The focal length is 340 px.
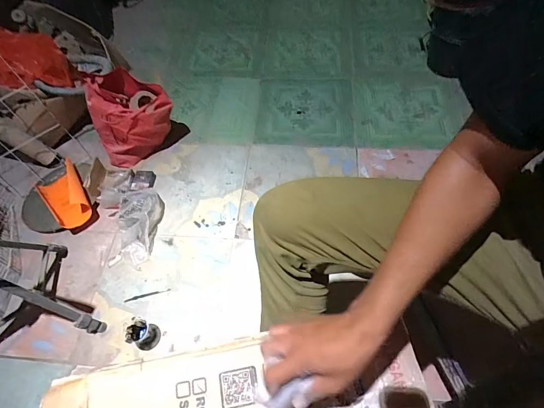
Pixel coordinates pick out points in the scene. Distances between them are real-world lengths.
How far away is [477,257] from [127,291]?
3.045 feet

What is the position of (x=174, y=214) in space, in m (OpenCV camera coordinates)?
(-0.329, 0.034, 1.142)

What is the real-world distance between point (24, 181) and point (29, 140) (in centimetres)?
15.8

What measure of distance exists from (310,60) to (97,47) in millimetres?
942

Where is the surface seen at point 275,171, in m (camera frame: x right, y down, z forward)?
(0.013, -0.117, 1.214)

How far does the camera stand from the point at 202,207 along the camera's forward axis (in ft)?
3.768

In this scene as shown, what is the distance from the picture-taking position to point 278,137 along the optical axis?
1.280 metres

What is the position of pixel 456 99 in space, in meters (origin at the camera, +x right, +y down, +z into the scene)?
(0.723, -0.409, 1.325)

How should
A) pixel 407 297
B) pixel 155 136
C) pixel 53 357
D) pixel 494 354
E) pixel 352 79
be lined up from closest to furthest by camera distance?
pixel 407 297 → pixel 494 354 → pixel 53 357 → pixel 155 136 → pixel 352 79

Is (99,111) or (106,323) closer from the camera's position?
(106,323)

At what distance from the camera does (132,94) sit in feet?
3.903

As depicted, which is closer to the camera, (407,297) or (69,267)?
(407,297)

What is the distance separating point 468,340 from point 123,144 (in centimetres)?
120.8

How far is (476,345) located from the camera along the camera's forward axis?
2.763 ft

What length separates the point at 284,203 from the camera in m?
0.483

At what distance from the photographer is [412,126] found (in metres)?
1.287

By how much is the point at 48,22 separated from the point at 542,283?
1826mm

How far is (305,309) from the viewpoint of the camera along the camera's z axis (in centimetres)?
54.3

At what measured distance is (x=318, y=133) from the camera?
1.278 metres

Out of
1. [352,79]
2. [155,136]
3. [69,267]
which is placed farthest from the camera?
[352,79]

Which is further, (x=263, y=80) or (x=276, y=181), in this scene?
(x=263, y=80)

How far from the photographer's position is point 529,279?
408 millimetres

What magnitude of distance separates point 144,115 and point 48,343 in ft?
2.413
